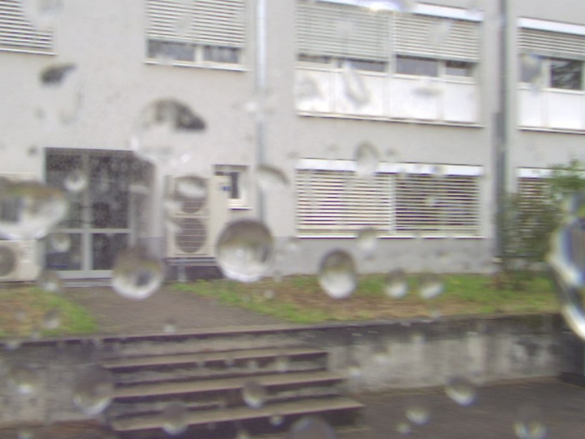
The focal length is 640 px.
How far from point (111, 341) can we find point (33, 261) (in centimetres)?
508

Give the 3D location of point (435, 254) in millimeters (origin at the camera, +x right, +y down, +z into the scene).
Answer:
(2798, 679, 13443)

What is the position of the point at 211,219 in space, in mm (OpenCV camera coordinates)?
(-1369, -7, 10665)

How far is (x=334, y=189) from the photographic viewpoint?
1251 cm

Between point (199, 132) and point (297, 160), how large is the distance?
195 cm

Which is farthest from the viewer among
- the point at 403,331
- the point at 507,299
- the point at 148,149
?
the point at 148,149

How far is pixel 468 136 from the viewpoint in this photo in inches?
547

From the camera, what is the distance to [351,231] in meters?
12.8

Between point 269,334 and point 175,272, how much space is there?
5256 millimetres

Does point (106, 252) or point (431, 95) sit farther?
point (106, 252)

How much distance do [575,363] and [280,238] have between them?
584 cm

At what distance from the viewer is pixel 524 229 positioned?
945cm

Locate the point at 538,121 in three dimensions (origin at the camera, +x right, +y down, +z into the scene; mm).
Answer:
(5213, -2028, 14984)

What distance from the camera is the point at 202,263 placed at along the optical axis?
1062cm

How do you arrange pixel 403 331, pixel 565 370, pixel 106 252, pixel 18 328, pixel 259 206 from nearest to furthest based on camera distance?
1. pixel 18 328
2. pixel 403 331
3. pixel 565 370
4. pixel 259 206
5. pixel 106 252

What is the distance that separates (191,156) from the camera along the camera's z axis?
36.6ft

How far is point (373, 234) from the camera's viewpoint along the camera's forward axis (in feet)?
42.7

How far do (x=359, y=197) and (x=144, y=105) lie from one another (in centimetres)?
451

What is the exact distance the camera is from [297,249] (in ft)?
39.4

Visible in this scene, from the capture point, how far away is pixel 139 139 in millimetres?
10741

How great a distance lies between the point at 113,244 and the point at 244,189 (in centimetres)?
416

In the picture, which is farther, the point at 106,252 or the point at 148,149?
the point at 106,252

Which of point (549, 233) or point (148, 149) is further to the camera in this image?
point (148, 149)
